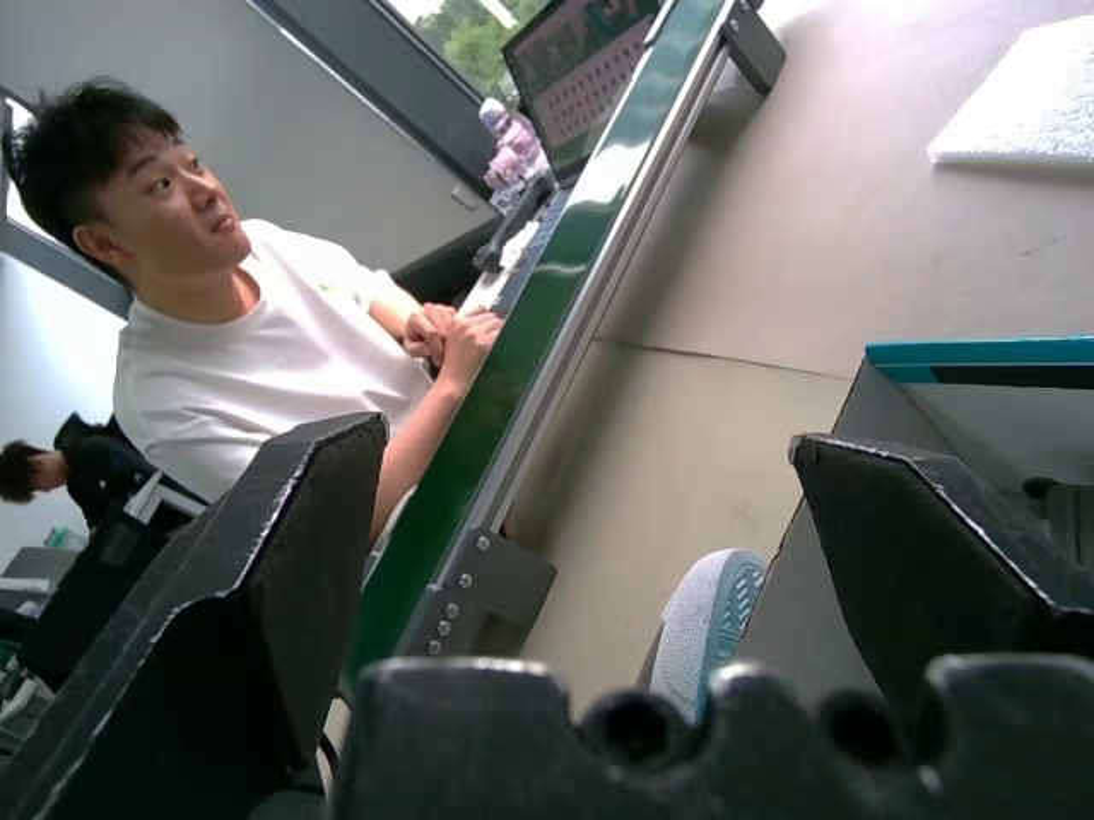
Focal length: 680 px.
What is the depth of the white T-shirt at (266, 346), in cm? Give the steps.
Real span ~ 33.7 cm
Opposite edges: (115, 401), (366, 311)
Span in pixels = sqrt((366 - 115)**2 + (401 - 311)**2) = 267 px
Distance from the camera = focal length * real span / span in pixels = 680 * 33.7 / 267 = 85.8 cm
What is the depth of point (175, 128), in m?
0.782
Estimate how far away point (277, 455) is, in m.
0.076
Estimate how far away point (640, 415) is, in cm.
43.5
